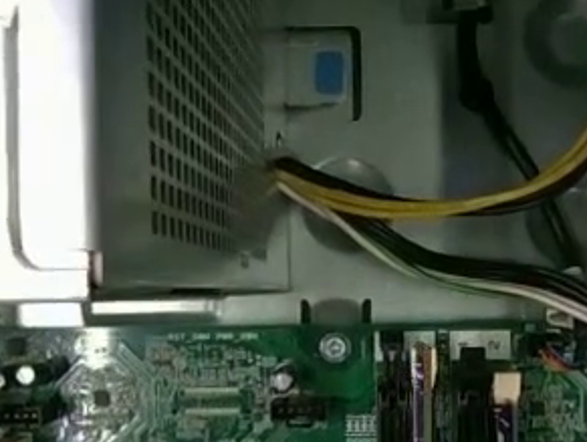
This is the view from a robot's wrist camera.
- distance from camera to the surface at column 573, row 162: 17.9 cm
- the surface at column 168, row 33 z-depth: 11.1 cm
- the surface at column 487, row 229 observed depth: 22.1 cm
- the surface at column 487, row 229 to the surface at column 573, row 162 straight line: 4.6 cm
